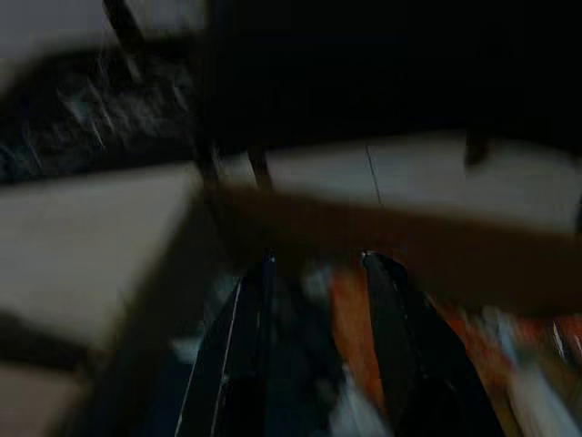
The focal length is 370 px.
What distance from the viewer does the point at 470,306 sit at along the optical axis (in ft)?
1.184

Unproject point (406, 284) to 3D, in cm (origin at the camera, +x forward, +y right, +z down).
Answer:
(8.8, 2.8, 1.5)

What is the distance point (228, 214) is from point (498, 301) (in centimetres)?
27.6

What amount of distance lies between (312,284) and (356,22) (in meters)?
0.248

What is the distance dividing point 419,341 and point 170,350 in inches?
10.71

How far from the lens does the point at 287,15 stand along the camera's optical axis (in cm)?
35.1

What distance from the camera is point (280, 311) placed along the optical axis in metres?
0.327

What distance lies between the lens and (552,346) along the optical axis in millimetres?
319

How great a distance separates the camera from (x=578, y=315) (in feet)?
1.080

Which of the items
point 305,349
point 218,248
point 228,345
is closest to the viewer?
point 228,345

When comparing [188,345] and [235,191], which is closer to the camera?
[188,345]

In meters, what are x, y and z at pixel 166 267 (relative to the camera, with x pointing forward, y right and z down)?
(0.341, -0.110, 0.042)

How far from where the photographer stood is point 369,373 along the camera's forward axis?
279mm

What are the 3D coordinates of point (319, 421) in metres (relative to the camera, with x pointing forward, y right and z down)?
(0.287, 0.025, 0.154)

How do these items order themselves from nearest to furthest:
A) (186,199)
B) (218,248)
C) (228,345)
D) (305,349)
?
1. (228,345)
2. (305,349)
3. (186,199)
4. (218,248)

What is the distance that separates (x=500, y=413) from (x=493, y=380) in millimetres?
23

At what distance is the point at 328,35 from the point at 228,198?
0.185 meters

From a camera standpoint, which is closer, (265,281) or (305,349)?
(265,281)

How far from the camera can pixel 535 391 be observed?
0.885 feet

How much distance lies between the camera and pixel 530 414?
257 millimetres

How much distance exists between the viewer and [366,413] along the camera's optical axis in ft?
0.936

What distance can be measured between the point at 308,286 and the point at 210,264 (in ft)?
0.407

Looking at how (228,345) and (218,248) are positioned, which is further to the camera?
(218,248)
